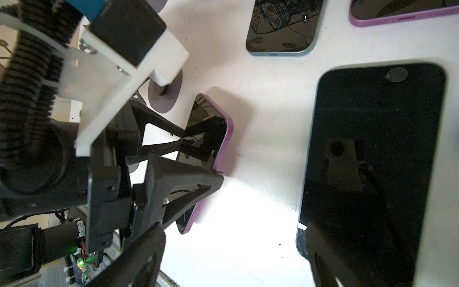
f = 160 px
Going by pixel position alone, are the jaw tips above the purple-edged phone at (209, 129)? no
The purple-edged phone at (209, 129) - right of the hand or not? no
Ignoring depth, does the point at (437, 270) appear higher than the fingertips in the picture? no
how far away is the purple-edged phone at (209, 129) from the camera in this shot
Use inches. about 6.3 inches
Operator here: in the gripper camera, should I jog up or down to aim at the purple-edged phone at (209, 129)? up
